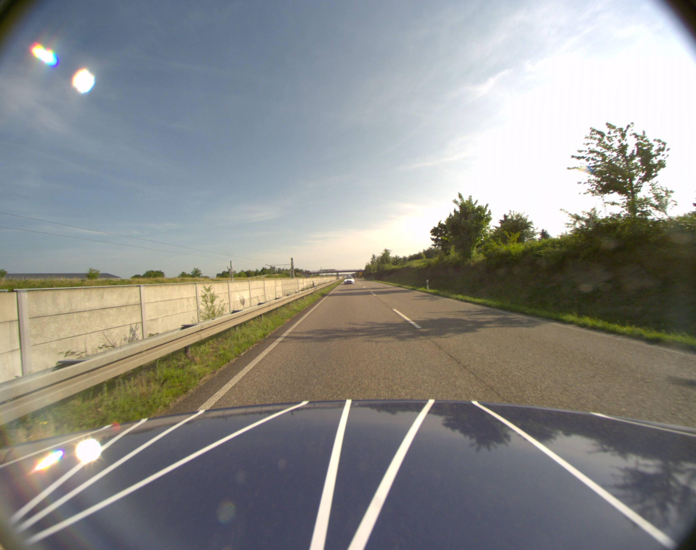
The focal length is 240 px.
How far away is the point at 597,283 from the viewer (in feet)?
32.9

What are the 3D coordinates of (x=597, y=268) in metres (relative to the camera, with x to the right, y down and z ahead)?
(10.94, -0.40, 10.76)

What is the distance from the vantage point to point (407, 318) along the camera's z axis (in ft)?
29.7

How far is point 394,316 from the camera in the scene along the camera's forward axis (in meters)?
9.70

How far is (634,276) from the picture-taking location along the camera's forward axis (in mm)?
8901

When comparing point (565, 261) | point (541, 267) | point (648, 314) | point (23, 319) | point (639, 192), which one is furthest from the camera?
point (541, 267)

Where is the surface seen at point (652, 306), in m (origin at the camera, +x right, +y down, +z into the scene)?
(9.35, 0.87, 7.53)

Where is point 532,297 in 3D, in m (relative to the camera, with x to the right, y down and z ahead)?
(9.01, 0.99, 12.06)

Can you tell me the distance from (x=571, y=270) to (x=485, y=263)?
7861 millimetres

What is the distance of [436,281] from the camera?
26909 mm

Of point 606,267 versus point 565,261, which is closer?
point 606,267

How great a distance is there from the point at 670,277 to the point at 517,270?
8.07 m

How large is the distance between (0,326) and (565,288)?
21.5 metres

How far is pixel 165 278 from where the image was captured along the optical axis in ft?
155

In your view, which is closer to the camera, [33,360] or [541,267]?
[33,360]

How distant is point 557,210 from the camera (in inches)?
483

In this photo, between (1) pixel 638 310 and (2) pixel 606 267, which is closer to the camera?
(1) pixel 638 310

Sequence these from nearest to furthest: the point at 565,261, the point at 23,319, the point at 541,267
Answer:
the point at 23,319 → the point at 565,261 → the point at 541,267

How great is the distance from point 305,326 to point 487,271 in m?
16.9

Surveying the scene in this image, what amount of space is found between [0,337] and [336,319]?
11.0 meters

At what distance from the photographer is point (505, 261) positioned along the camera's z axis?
17.2 meters

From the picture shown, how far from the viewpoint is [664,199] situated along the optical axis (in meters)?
9.02

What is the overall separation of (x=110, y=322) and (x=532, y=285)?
2174 cm
